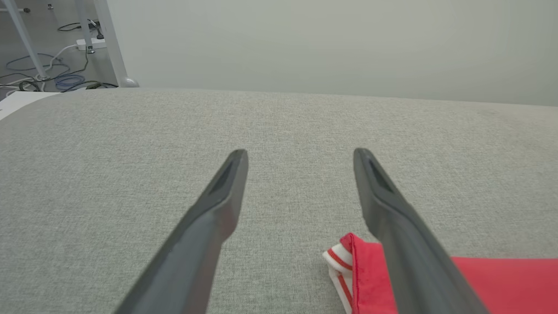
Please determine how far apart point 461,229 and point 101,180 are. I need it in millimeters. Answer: about 327 millimeters
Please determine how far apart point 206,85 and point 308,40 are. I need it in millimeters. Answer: about 271 millimeters
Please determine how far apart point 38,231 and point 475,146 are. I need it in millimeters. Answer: about 457 millimeters
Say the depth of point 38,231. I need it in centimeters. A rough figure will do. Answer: about 21 centimeters
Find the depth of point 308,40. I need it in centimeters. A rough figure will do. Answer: about 58 centimeters
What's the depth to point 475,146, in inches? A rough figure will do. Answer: about 13 inches
